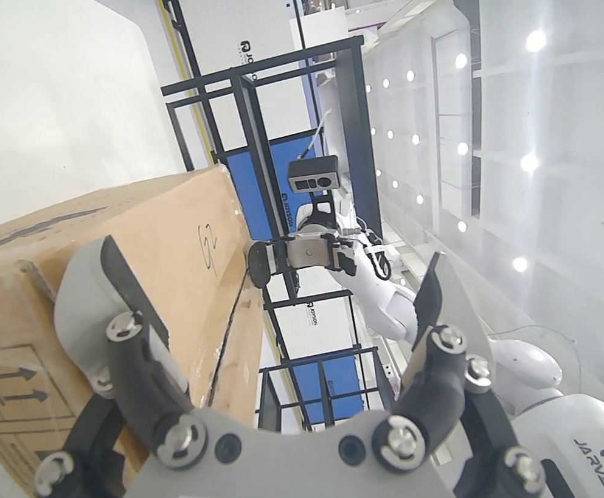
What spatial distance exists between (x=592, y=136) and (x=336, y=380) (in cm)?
462.3

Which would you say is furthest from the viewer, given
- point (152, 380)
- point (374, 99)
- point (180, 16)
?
point (374, 99)

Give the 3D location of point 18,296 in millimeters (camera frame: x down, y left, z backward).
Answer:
(14, 85, -80)

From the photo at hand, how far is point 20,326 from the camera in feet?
0.275

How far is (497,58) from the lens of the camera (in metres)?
3.768

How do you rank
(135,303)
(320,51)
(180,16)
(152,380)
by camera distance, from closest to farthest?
(152,380), (135,303), (320,51), (180,16)

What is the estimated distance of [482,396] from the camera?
0.262 feet

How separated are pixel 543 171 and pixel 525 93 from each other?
113.0cm

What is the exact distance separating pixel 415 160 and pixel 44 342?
6134 mm

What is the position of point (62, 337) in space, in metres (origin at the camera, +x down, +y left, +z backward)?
(0.026, 0.069, -0.079)

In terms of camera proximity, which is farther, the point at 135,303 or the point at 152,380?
the point at 135,303

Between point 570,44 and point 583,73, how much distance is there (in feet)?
1.284

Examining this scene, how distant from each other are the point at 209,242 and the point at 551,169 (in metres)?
5.305

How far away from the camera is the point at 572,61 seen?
130.13 inches

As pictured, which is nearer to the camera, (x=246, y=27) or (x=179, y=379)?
(x=179, y=379)

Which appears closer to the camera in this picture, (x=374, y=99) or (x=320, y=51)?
(x=320, y=51)

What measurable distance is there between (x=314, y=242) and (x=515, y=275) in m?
5.669

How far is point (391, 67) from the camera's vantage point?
5.100m

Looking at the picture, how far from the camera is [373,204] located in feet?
3.197

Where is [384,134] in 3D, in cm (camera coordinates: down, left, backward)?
(-227.5, -163.4, -576.5)

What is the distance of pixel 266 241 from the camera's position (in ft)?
1.242

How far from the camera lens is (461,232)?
5.158 meters

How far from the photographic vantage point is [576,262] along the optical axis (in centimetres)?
430.3
